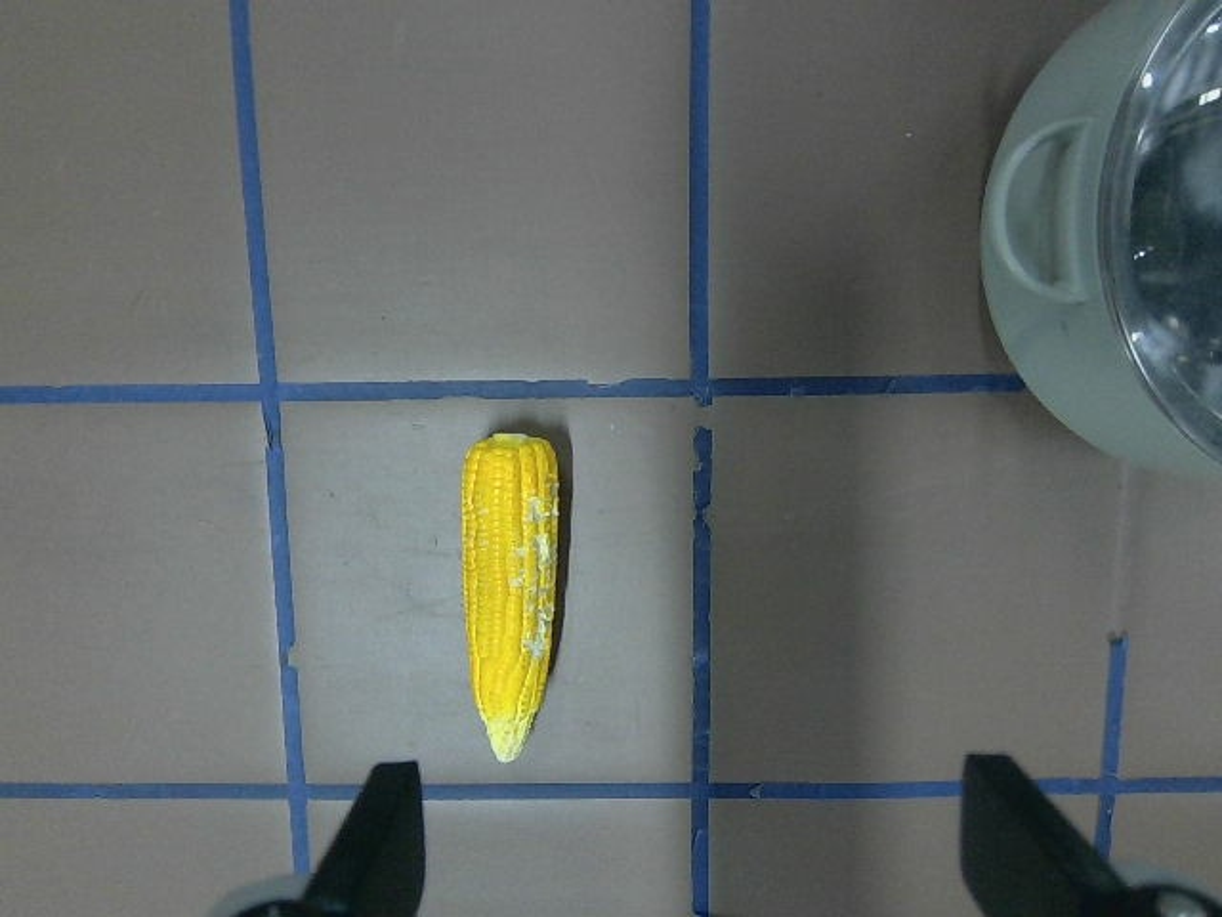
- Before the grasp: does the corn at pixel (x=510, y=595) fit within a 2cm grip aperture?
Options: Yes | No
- No
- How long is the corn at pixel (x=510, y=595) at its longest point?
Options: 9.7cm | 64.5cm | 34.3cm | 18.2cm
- 18.2cm
